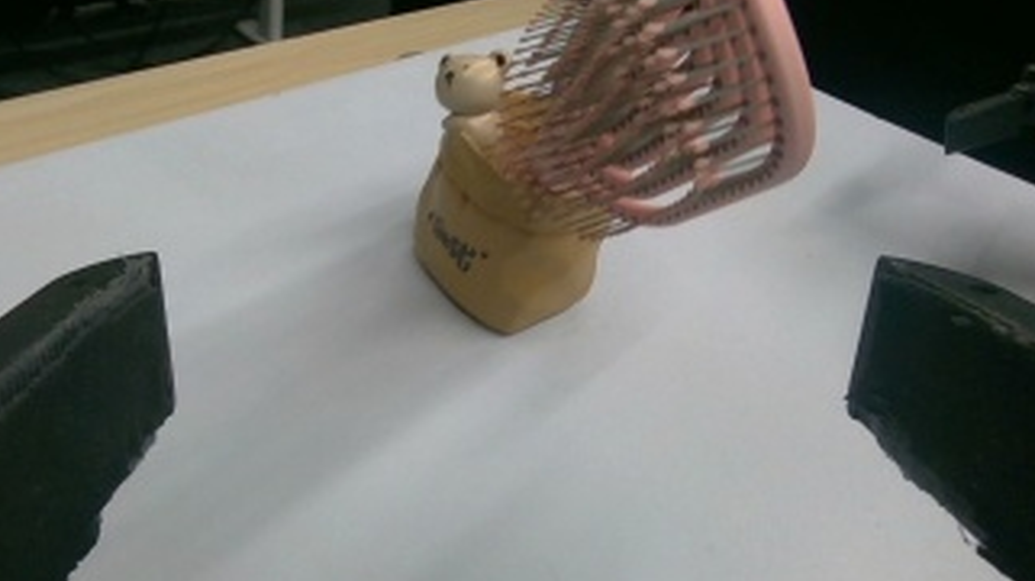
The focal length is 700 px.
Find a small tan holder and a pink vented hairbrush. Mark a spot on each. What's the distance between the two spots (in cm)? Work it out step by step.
Small tan holder: pixel (507, 263), depth ≈ 27.8 cm
Pink vented hairbrush: pixel (646, 101), depth ≈ 16.0 cm
Offset across the image ≈ 4.7 cm
Depth offset = 27.8 - 16.0 = 11.8 cm
Distance = sqrt(offset across the image^2 + depth offset^2) = sqrt(4.7^2 + 11.8^2) = 12.7 cm
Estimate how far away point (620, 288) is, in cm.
34.2
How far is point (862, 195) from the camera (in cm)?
45.6
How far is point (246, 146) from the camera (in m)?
0.382
